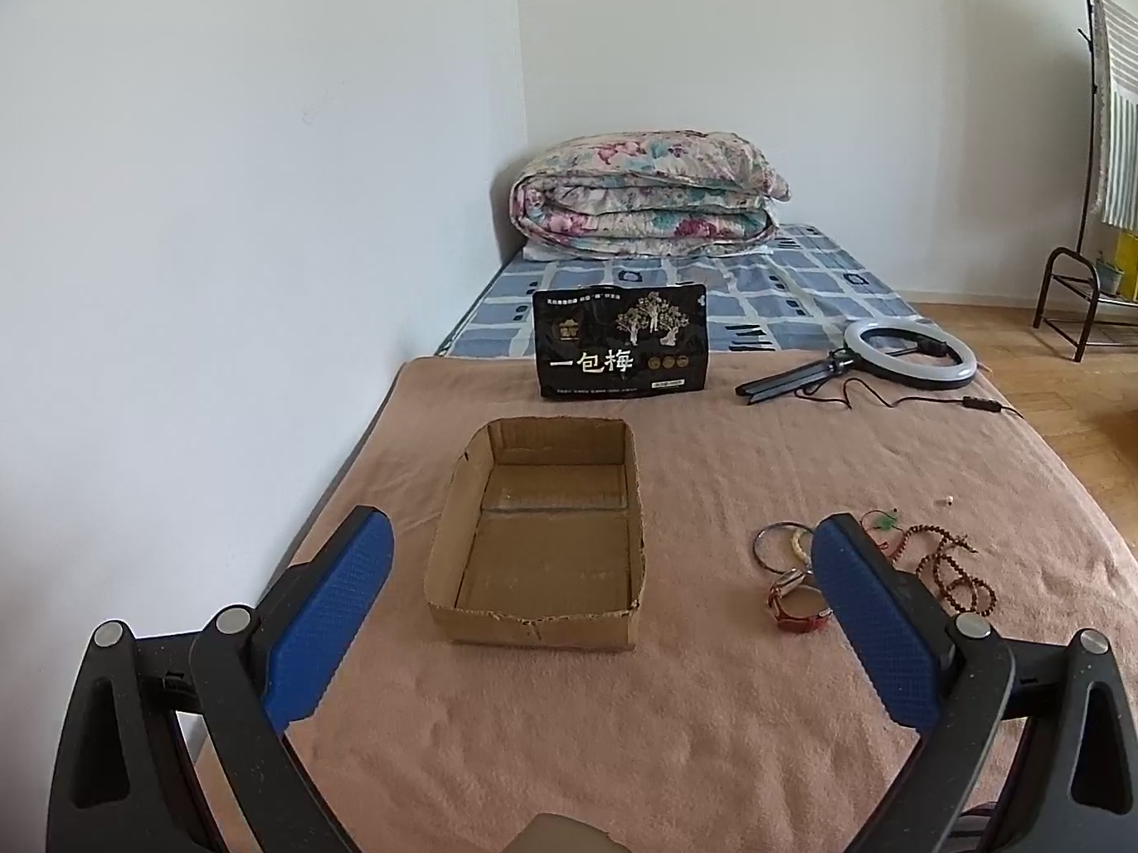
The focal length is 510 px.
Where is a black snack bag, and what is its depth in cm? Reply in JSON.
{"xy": [602, 341], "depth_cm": 67.5}
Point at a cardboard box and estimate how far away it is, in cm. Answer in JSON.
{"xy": [537, 558], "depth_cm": 45.1}
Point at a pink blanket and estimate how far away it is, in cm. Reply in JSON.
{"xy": [727, 738], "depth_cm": 28.7}
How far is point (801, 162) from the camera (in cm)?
159.9
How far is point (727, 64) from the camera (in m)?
1.464
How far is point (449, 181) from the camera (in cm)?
95.7
